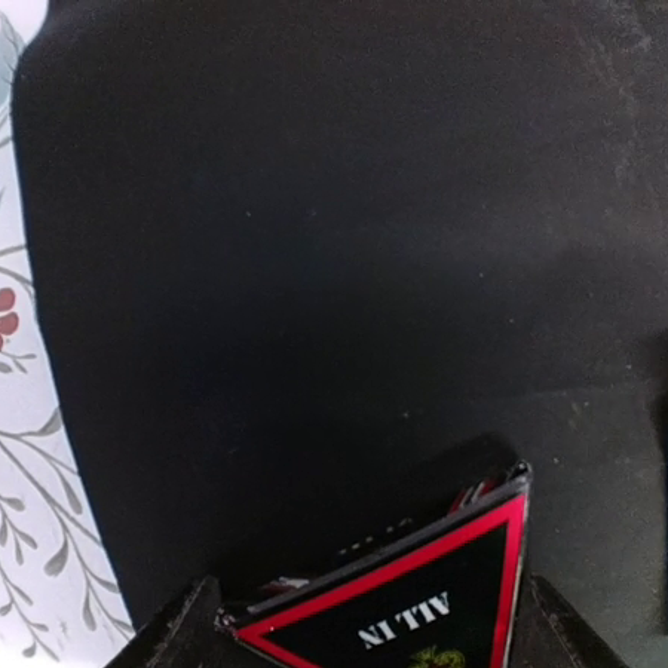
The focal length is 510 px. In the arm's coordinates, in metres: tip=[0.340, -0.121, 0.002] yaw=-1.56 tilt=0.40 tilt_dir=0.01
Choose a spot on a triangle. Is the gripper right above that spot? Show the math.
Triangle: pixel (407, 637)
Spot straight below the gripper: (367, 605)
Offset right in the image ~ 0.008 m
Offset up in the image ~ -0.002 m
Image right, in the arm's axes = (cos(yaw), sin(yaw)) = (cos(-1.56), sin(-1.56)) = (0.011, -1.000)
Image up, in the arm's axes = (-sin(yaw), cos(yaw)) = (1.000, 0.011)
Move = offset right * image right + offset up * image up = 0.008 * (0.011, -1.000) + (-0.002) * (1.000, 0.011) = (-0.002, -0.008) m
Target = tip + move = (0.340, -0.121) + (-0.002, -0.008) = (0.338, -0.129) m
Distance to move = sqrt((-0.002)**2 + (-0.008)**2) = 0.008 m
Lined up (within 0.02 m)? 0.008 < 0.02, so yes
